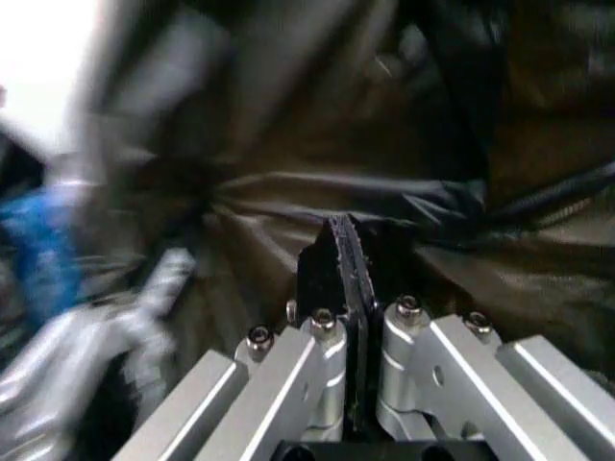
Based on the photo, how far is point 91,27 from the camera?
1.357ft

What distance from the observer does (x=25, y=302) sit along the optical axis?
439 mm

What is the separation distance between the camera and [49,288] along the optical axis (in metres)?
0.464
